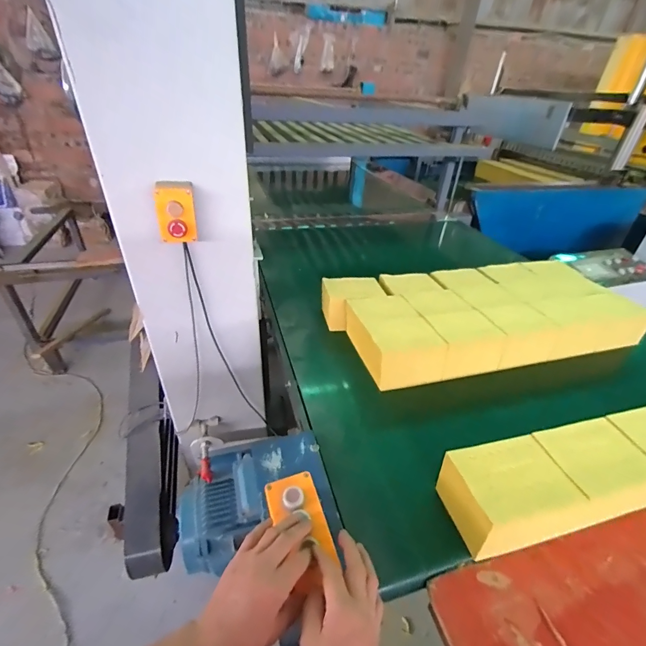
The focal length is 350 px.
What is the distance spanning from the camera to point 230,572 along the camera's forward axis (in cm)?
39.8

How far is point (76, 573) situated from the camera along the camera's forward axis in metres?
1.20

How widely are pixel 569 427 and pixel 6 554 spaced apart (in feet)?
6.50

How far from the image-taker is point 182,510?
103.1 cm

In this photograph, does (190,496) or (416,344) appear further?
(190,496)

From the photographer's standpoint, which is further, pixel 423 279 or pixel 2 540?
pixel 2 540

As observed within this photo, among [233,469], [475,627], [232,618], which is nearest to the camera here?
[232,618]

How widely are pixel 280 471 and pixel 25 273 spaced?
5.789 feet

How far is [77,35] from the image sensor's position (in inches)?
22.89

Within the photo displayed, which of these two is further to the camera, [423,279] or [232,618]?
[423,279]

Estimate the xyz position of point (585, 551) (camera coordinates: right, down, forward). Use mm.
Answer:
(413, 359, 552)

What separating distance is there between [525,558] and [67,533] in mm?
1476

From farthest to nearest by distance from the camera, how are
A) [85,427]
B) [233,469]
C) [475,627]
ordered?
[85,427] > [233,469] > [475,627]

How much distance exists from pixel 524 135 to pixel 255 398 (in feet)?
7.56

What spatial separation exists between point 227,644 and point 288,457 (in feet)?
0.97

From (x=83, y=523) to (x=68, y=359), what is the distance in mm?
895

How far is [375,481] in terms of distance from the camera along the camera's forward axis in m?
0.63

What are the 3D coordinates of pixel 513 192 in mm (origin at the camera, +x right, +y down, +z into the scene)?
(1022, -701, 1885)

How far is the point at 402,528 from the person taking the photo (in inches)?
22.51

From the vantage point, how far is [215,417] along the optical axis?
3.673ft

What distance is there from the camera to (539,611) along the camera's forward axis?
485 millimetres

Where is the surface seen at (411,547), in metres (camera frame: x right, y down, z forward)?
(0.139, 0.352, 0.549)

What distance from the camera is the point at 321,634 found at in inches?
14.08
